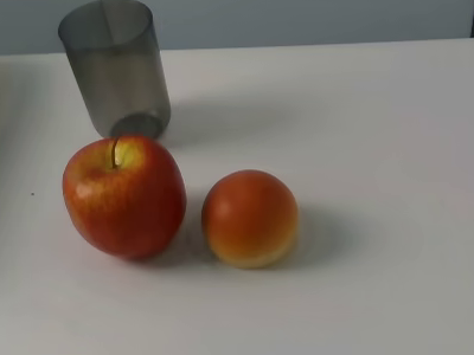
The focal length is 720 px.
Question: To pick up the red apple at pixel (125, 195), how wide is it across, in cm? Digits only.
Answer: 7.6

